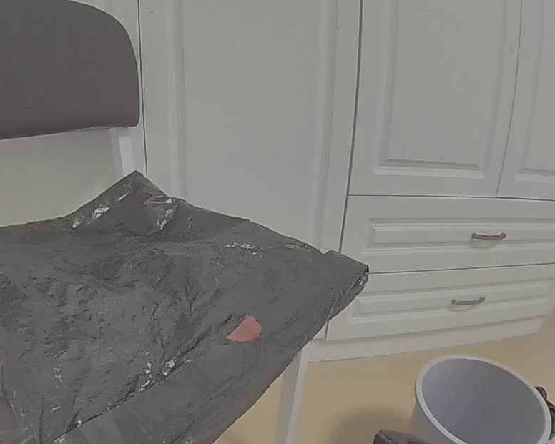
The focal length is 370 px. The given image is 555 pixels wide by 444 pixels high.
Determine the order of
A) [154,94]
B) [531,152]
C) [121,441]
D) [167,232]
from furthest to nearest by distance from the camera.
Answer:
1. [531,152]
2. [154,94]
3. [167,232]
4. [121,441]

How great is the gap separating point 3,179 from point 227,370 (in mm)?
633

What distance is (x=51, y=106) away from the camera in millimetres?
455

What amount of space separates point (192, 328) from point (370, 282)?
643mm

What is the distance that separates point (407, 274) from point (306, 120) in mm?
441

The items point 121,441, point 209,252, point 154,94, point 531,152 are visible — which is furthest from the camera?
point 531,152

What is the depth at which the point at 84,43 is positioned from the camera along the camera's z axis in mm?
483

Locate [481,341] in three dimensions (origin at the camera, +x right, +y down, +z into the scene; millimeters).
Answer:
(631, 344, 1047)

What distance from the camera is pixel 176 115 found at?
2.113 feet

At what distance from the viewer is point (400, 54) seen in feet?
2.28

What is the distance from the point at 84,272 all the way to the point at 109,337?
13.1cm

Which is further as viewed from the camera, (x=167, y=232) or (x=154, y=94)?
(x=154, y=94)

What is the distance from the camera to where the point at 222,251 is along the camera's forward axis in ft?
1.42

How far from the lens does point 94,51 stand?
0.50 metres

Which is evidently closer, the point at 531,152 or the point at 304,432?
the point at 304,432

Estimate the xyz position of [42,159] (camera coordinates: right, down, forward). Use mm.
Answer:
(-436, -127, 608)

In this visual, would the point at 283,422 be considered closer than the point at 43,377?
No

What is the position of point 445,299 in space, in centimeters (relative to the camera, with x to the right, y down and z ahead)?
(44.5, 19.4, 93.9)

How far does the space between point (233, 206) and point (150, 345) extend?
1.597ft

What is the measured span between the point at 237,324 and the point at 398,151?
58.5 cm

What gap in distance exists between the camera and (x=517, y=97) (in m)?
0.78

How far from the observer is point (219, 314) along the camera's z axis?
317 mm

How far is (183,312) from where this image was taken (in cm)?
31.3
